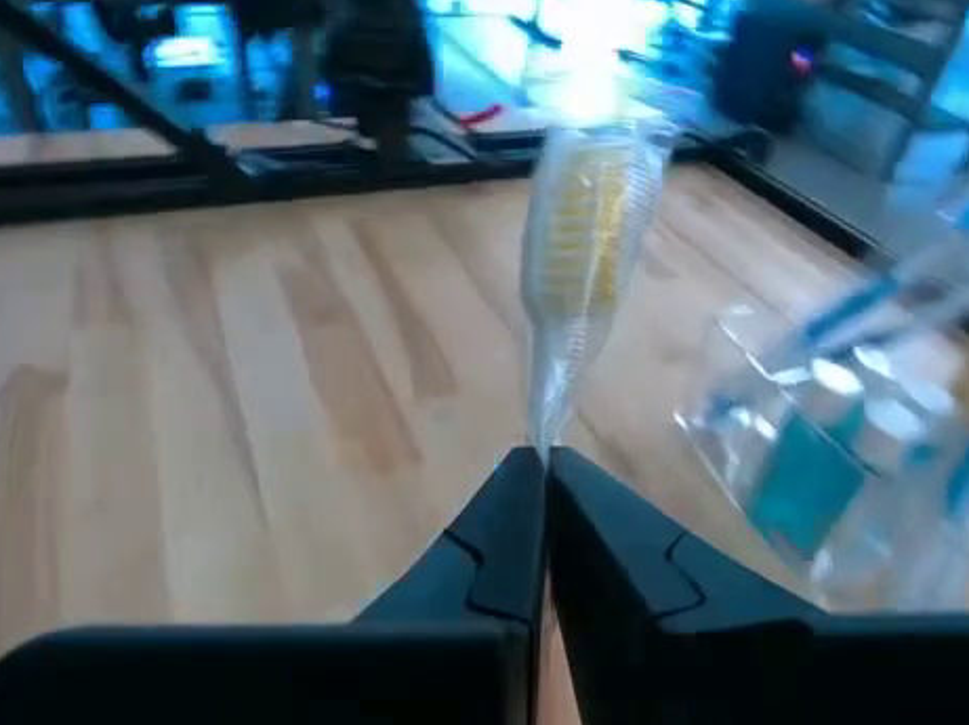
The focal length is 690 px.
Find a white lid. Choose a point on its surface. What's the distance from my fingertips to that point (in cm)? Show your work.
Where the fingertips would meet: at (556, 483), depth ≈ 10.9 cm
White lid: at (894, 425), depth ≈ 29.2 cm
Ahead = object depth - fingertip depth = 29.2 - 10.9 = 18.3 cm
Right of the fingertips ≈ 16.3 cm
Down from the fingertips ≈ 0.7 cm
Total distance = sqrt(ahead^2 + right^2 + down^2) = sqrt(18.3^2 + 16.3^2 + 0.7^2) = 24.5 cm
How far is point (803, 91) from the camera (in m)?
3.182
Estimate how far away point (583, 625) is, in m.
0.084
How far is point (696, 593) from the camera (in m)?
0.063
